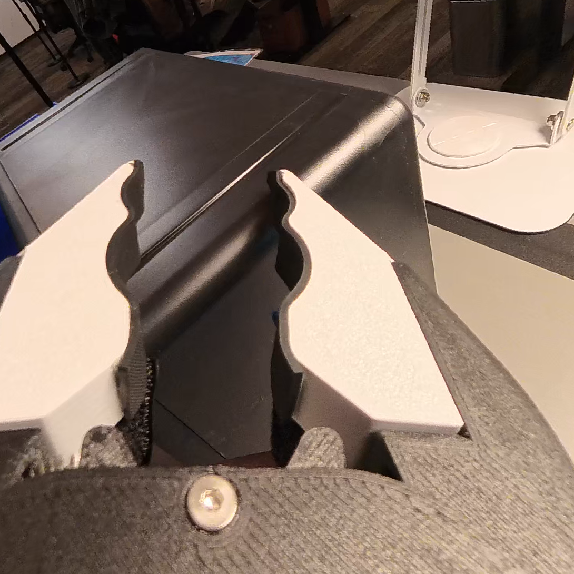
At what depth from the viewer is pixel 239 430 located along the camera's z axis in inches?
7.79

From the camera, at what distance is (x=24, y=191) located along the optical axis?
215 mm

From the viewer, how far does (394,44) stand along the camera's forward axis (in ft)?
7.325

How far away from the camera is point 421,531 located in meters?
0.058

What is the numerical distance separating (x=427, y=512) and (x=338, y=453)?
0.039 feet

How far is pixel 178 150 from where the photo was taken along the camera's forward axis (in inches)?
7.56

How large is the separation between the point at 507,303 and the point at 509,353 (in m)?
0.039

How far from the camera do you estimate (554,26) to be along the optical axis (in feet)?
5.697

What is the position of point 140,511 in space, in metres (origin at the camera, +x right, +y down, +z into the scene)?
(-0.018, 0.025, 0.053)

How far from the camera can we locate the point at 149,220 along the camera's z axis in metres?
0.165

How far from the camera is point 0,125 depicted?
11.932 feet

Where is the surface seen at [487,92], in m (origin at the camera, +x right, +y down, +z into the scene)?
(0.212, -0.217, 0.472)

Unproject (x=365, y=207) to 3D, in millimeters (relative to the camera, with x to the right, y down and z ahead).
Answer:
(30, -35, 178)

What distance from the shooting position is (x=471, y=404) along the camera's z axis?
0.077 meters
